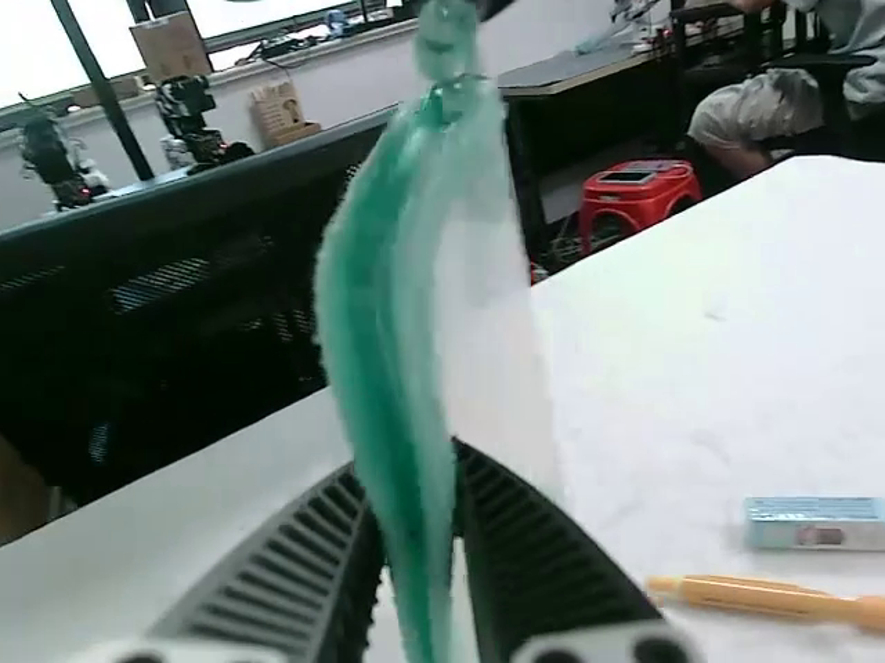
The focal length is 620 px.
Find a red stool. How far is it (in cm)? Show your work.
Pixel: (631, 196)
Opposite edges: (580, 220), (692, 167)
Size in pixels = √((692 - 580)² + (220 - 167)²) = 124 px
Physical size ≈ 33.2 cm
Depth = focal length × physical size / size in pixels = 620 × 33.2 / 124 = 166.0 cm
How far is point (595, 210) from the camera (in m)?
1.82
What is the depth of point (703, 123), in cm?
157.5
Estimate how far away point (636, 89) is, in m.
2.10
